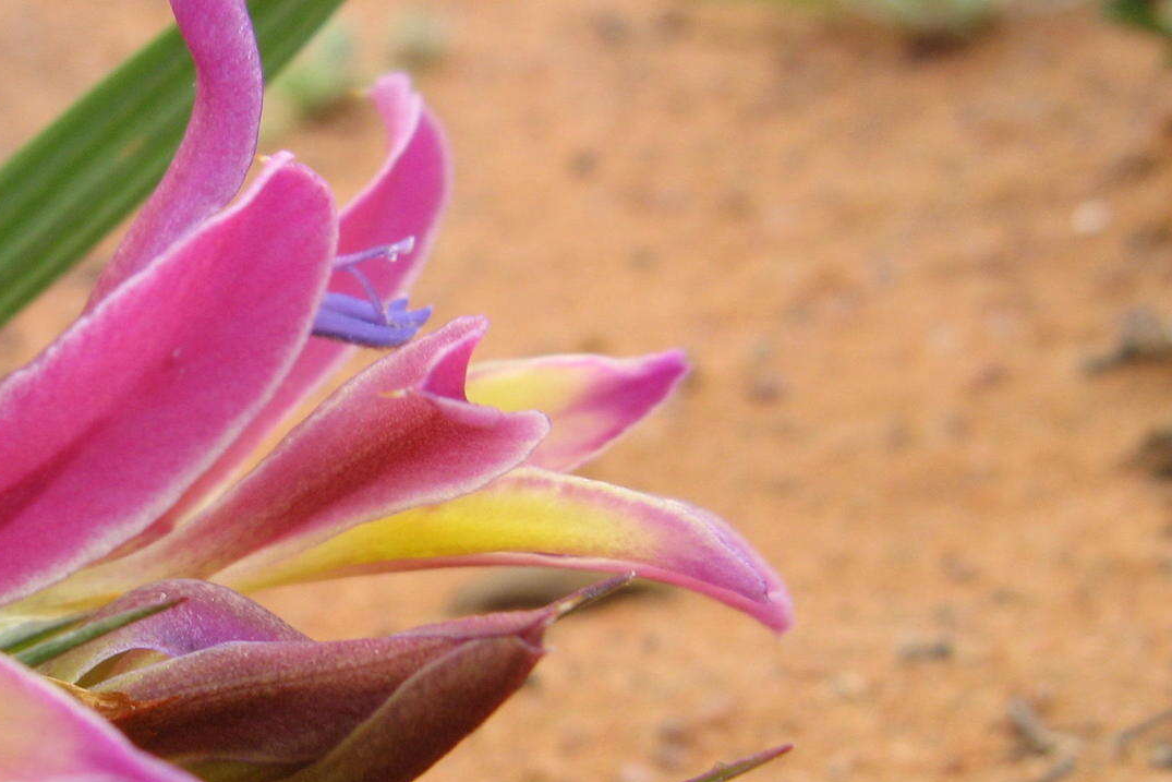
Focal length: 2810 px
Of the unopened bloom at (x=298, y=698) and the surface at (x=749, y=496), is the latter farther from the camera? Yes
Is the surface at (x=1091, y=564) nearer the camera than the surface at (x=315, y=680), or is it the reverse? surface at (x=315, y=680)
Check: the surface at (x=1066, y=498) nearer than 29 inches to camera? Yes
